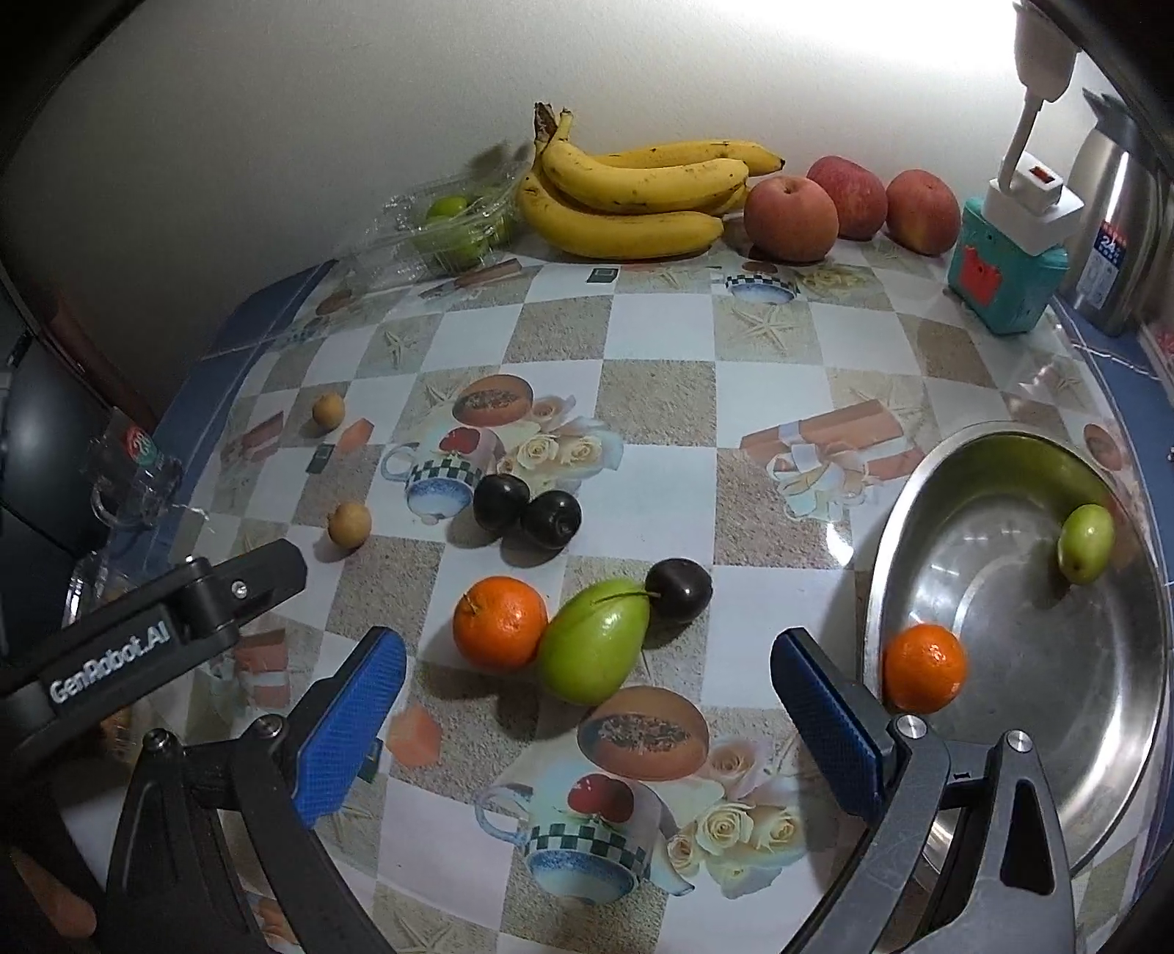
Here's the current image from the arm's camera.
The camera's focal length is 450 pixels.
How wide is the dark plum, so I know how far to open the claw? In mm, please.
26 millimetres wide.
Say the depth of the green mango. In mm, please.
About 156 millimetres.
